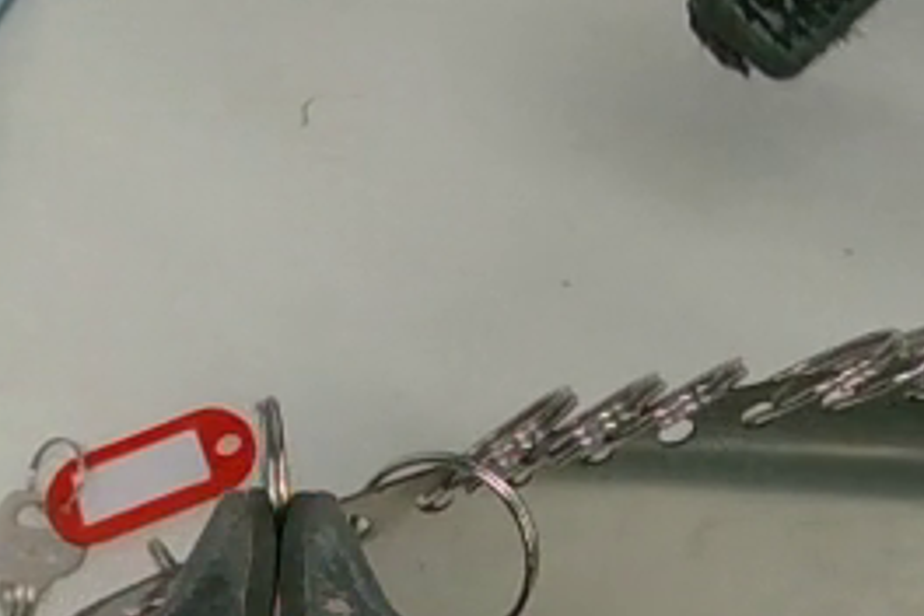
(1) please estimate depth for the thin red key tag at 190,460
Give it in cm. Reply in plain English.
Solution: It's about 30.1 cm away.
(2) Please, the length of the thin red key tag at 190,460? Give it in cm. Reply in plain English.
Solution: Around 4.9 cm long.
